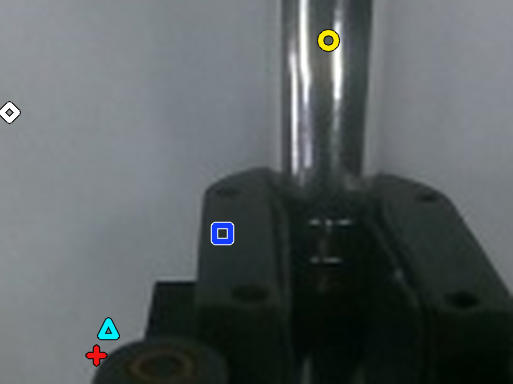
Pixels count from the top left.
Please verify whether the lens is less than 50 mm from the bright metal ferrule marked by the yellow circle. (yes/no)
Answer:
No.
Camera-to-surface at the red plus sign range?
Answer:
115 mm.
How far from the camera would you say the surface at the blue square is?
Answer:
77 mm.
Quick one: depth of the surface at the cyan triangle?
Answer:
114 mm.
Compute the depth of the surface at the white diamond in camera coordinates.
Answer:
110 mm.
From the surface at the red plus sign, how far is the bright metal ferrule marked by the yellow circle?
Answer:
59 mm.
